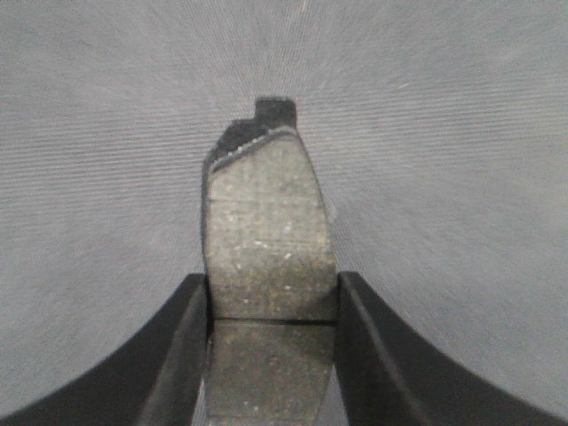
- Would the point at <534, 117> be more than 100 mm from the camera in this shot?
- Yep
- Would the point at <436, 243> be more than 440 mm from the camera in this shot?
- Nope
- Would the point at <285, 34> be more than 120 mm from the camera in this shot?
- Yep
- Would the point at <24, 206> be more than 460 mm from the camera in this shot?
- Nope
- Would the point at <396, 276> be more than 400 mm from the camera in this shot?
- Nope
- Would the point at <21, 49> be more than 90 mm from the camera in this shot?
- Yep
